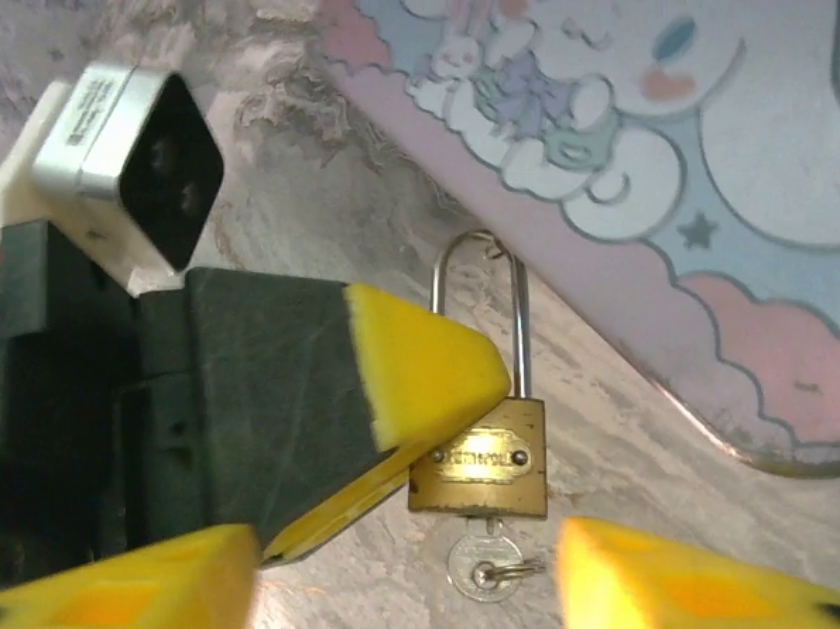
1. Seen from the wrist camera, is moving the slim silvery key at (486, 564) toward the pale blue cartoon-printed tin at (739, 212) a move to the right or to the left?
Right
2. can you tell me if the pale blue cartoon-printed tin at (739, 212) is down or up from the slim silvery key at (486, 564) in the picture?
Up
